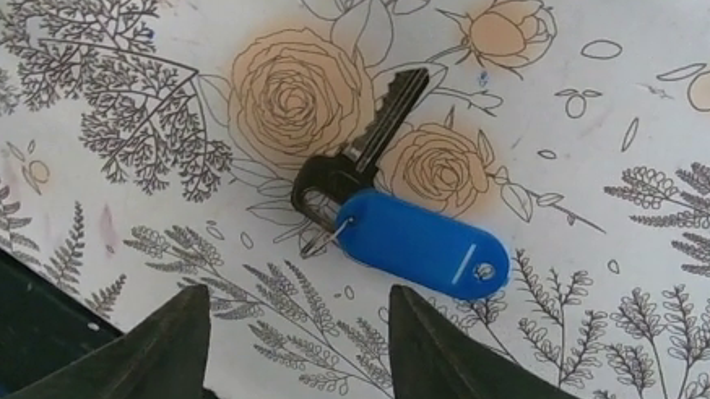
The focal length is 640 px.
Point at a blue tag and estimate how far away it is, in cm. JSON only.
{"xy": [387, 232], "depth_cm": 17.5}
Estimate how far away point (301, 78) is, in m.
0.168
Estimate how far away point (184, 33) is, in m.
0.172
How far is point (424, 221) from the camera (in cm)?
17.2
